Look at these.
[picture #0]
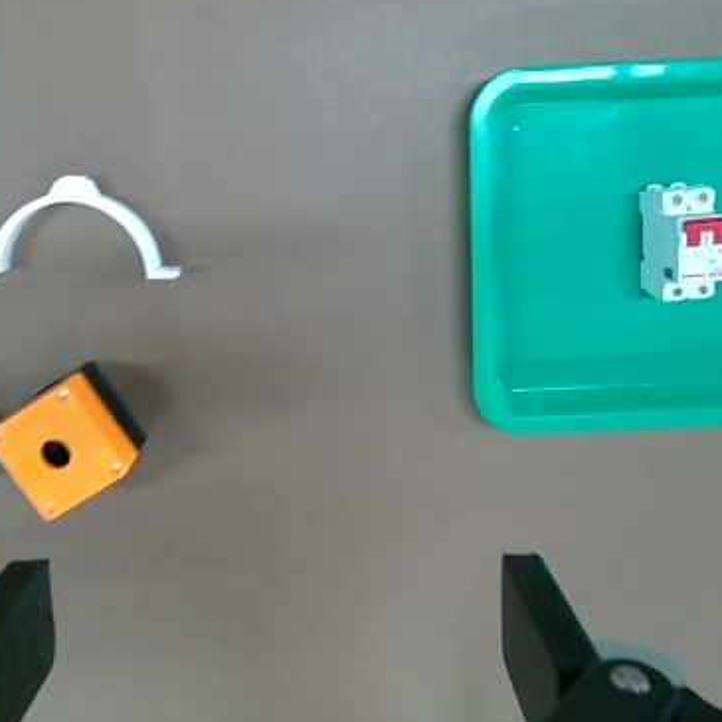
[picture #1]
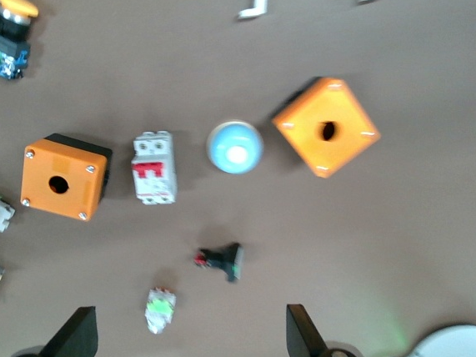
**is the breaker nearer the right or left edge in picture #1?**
left

